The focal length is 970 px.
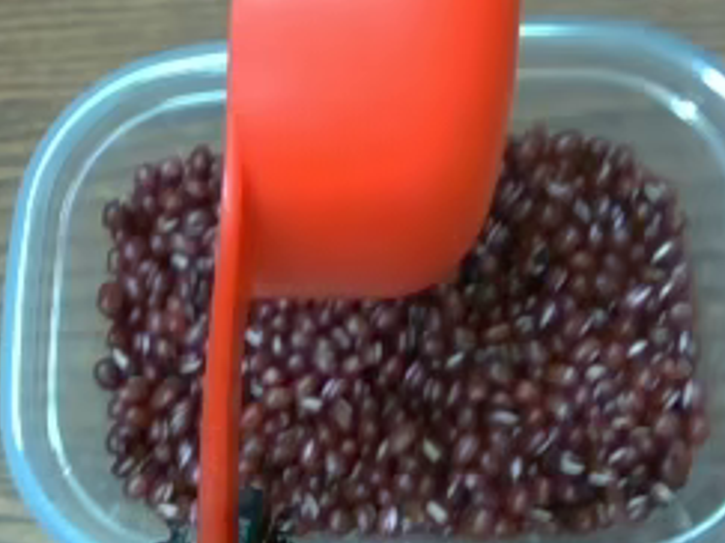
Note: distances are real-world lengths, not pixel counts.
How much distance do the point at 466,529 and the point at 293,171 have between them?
14.0 cm

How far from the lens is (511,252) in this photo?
23.2 cm

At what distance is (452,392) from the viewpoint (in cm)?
22.8

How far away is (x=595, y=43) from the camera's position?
0.199m

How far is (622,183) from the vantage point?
227mm

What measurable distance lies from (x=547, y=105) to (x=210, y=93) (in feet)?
0.246

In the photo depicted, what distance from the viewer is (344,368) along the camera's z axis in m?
0.229

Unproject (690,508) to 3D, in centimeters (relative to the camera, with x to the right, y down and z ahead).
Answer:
(6.5, 4.8, 20.5)

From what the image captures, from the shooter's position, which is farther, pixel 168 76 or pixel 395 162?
pixel 168 76

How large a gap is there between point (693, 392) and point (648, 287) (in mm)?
24

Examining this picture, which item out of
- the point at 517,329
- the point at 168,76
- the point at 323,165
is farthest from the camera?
the point at 517,329

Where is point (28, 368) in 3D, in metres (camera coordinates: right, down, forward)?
(-0.069, 0.020, 0.194)

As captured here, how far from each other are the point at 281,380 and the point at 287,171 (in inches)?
5.41

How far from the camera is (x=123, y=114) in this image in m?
0.209

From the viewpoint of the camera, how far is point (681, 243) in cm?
22.3

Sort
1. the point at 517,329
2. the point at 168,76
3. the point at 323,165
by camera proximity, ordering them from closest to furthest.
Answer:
the point at 323,165 → the point at 168,76 → the point at 517,329

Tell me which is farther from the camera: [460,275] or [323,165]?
[460,275]

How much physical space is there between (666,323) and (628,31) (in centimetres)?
6.4

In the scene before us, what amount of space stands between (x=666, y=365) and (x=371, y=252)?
0.133 m

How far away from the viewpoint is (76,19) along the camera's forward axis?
0.297 m

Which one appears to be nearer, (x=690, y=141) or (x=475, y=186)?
(x=475, y=186)

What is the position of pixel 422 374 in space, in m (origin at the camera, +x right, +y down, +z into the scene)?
(0.013, 0.024, 0.230)

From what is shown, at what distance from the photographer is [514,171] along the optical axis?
233 millimetres
